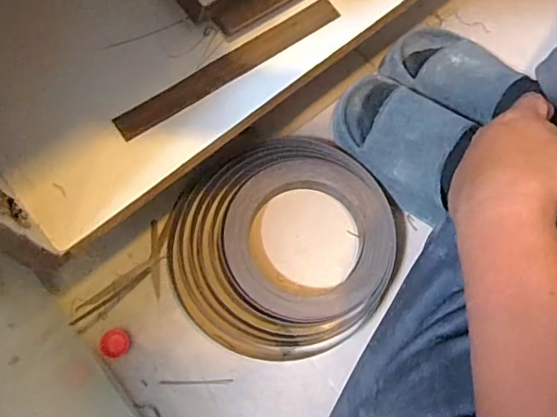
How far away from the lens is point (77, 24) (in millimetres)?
509

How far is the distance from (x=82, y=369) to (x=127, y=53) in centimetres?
34.7

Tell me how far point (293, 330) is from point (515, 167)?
1.044ft

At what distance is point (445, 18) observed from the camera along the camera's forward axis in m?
0.696

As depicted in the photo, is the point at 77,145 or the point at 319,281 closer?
the point at 77,145

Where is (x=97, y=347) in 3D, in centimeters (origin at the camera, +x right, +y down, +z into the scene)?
(-19.5, 15.0, 54.5)

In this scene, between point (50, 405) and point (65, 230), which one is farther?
point (50, 405)

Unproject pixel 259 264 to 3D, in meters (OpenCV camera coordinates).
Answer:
(-0.021, 0.063, 0.572)

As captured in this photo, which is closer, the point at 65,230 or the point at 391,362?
the point at 391,362

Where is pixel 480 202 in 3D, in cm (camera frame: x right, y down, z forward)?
(12.1, -0.3, 30.7)

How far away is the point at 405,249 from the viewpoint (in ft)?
1.924

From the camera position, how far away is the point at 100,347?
0.544m

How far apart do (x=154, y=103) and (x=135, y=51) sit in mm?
65

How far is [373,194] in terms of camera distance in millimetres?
582

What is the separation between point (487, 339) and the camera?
0.877 feet

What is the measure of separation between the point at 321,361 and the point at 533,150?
32.3 centimetres

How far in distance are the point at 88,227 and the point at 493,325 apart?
33.5 centimetres

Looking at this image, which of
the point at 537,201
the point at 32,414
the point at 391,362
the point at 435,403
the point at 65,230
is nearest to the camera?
the point at 537,201

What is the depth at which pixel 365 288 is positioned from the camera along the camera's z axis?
1.813 ft

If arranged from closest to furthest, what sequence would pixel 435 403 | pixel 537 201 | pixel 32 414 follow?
1. pixel 537 201
2. pixel 435 403
3. pixel 32 414

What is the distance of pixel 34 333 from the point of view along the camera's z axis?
0.582 m

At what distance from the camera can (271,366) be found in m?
0.538

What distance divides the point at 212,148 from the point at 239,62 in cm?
9.0
